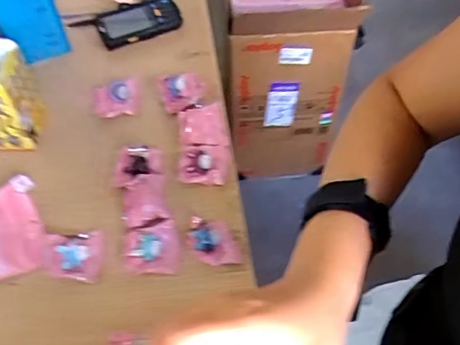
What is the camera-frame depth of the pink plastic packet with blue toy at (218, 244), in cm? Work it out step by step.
Edges: (189, 243), (238, 243)
Physical size across the line of sight ≈ 6.7 cm
Apparent size = 238 - 189 = 49 px
Focal length ≈ 520 px
Depth = focal length * physical size / apparent size = 520 * 6.7 / 49 = 71.1 cm
